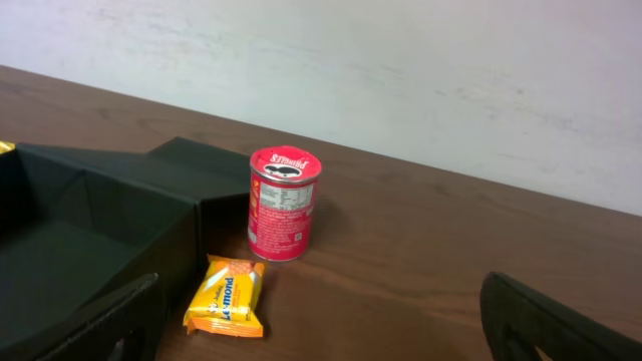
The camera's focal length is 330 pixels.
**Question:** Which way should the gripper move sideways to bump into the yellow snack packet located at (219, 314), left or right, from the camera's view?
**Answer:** Left.

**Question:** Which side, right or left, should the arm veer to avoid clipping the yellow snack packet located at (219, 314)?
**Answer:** Right.

